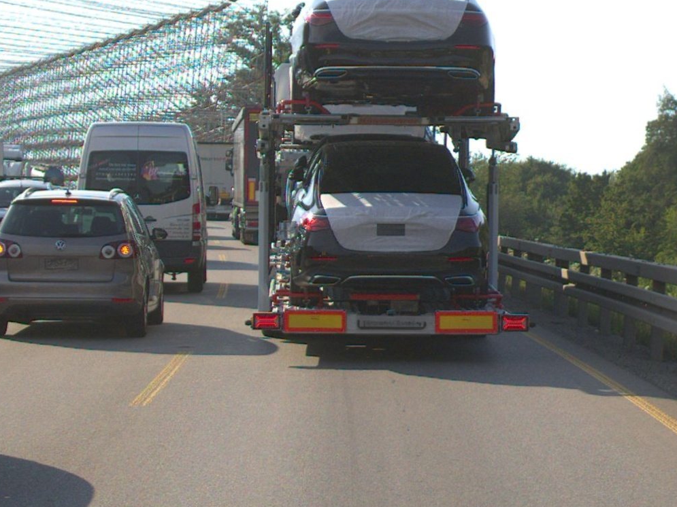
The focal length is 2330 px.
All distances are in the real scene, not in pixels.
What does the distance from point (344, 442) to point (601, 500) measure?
2.86m

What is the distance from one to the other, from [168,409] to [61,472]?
12.3 ft

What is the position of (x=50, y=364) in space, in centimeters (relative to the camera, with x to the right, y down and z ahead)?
(-258, 99, 2090)

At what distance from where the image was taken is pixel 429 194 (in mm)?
21036

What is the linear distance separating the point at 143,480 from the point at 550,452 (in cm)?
280

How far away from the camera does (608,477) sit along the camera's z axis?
12847 millimetres

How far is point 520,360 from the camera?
838 inches

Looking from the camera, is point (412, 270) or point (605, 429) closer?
point (605, 429)

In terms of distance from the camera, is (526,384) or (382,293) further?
(382,293)

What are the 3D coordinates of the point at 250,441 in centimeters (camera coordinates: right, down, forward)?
(-55, 117, 1461)

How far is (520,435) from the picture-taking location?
15.1m

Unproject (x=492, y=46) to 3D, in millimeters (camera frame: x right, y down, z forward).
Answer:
(1355, -1811, 20487)

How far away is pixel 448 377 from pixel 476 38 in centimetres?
302

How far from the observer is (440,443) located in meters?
14.6

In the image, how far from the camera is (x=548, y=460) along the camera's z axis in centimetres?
1356

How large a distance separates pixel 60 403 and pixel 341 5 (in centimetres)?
525

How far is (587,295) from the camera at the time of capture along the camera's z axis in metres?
31.1

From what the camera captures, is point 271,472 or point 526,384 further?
point 526,384

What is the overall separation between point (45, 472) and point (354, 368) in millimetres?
7717

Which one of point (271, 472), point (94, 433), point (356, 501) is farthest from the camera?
point (94, 433)

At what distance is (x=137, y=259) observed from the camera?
24.4 meters

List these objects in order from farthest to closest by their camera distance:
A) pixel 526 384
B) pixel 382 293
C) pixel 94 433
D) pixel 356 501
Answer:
pixel 382 293
pixel 526 384
pixel 94 433
pixel 356 501

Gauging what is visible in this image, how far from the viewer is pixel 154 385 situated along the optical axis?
18560 mm
